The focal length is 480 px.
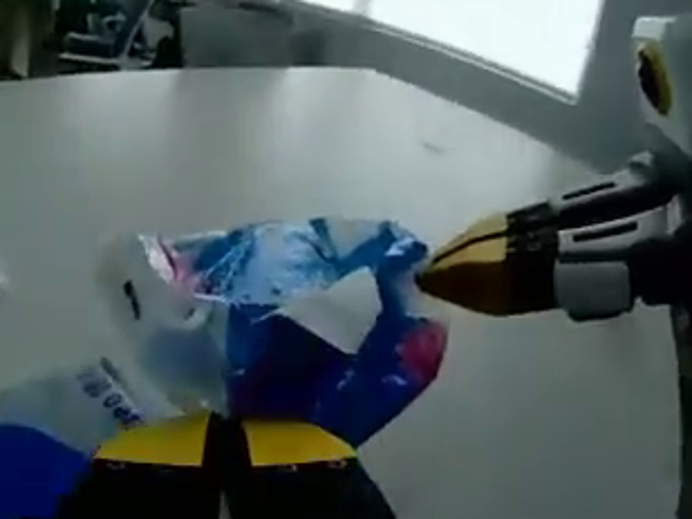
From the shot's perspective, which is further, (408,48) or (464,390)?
(408,48)

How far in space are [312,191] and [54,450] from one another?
0.449 m

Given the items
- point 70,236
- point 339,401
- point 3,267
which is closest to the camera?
point 339,401

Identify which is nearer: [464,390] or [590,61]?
[464,390]

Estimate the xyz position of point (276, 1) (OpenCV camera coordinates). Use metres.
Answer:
(-0.379, -1.578, 2.592)

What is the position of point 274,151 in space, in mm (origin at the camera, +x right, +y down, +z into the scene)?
(-104, -158, 678)

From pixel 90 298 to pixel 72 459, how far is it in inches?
6.18

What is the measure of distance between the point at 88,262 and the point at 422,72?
220.2 cm

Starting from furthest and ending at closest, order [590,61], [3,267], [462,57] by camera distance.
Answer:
[462,57]
[590,61]
[3,267]

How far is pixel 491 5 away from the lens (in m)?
1.976

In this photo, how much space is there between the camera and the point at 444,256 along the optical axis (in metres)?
0.211

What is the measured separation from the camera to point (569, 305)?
17.1 centimetres

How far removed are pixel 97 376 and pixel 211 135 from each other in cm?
48.1

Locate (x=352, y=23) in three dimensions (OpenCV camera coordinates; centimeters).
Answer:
(7.7, -127.2, 237.6)

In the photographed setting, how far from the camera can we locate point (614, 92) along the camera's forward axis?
5.771ft

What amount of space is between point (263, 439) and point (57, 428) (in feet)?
0.693

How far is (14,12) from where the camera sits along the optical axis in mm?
2759

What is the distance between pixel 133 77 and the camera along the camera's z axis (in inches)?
33.11

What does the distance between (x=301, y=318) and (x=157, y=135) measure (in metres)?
0.611

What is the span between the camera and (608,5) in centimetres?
163.7

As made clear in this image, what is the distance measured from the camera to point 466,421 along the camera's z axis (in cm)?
34.7

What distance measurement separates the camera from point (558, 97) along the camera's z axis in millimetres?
1936

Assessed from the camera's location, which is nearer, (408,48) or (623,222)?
(623,222)
